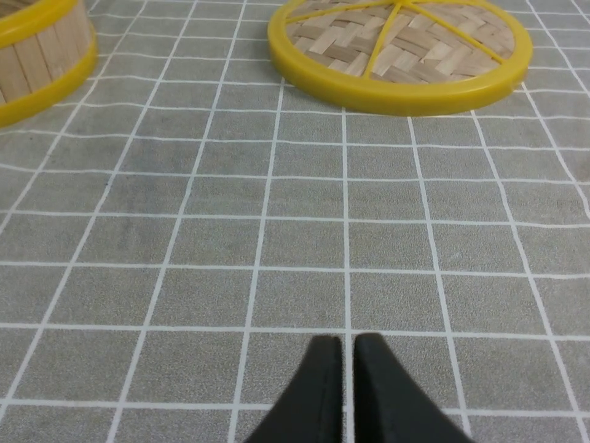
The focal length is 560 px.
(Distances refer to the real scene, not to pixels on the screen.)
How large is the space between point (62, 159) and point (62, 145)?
0.015 m

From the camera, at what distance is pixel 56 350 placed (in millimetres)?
259

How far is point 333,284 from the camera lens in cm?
28.4

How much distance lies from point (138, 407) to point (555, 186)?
0.888 feet

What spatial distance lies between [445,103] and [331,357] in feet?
1.097

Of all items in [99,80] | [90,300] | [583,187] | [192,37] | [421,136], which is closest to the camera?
[90,300]

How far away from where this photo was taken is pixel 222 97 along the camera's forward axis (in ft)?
1.399

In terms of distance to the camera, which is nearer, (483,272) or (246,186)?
(483,272)

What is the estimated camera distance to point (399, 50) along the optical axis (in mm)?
426

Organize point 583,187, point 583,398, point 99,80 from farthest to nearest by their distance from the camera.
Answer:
point 99,80 > point 583,187 > point 583,398

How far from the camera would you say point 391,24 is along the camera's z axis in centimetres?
44.3

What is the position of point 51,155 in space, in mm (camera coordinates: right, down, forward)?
(-157, -42, 372)

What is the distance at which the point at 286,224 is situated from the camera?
319 mm

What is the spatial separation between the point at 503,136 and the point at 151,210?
0.241m

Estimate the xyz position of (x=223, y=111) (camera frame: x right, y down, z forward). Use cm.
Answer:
(-5.2, -8.1, 41.3)

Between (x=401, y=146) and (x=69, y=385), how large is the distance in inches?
9.71

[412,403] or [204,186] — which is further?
[204,186]

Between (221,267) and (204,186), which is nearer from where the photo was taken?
(221,267)

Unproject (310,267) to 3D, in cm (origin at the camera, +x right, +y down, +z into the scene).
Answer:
(0.8, 2.5, 29.3)

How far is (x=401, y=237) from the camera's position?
310 millimetres

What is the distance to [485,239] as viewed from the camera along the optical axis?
0.307 metres

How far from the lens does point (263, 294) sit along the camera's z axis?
0.280 meters

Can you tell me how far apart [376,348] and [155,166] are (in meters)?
0.284
